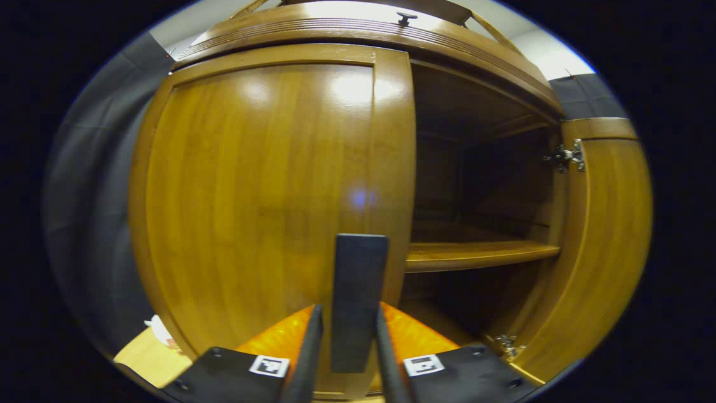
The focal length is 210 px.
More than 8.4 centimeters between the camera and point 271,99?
Yes
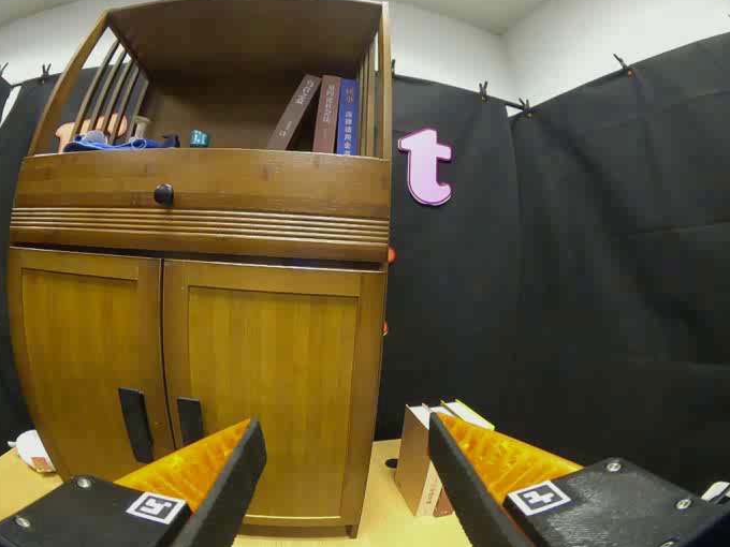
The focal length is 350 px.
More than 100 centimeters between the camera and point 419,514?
No
